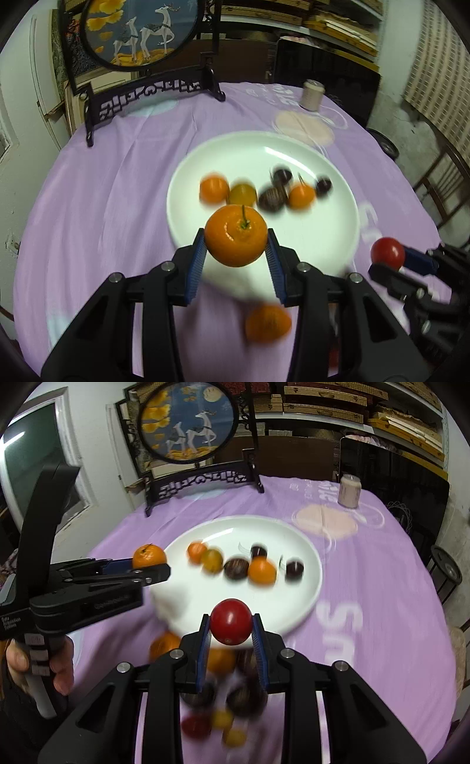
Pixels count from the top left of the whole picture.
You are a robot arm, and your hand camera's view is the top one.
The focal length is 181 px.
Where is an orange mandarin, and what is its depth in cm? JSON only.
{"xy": [236, 235], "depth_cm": 9.6}
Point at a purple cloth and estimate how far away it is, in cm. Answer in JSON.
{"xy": [103, 206], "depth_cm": 21.7}
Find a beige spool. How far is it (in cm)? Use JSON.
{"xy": [312, 95], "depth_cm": 44.5}
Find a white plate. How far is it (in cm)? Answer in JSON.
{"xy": [308, 235], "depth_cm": 21.4}
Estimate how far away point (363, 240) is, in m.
0.215
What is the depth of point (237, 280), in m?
0.167
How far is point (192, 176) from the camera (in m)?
0.243
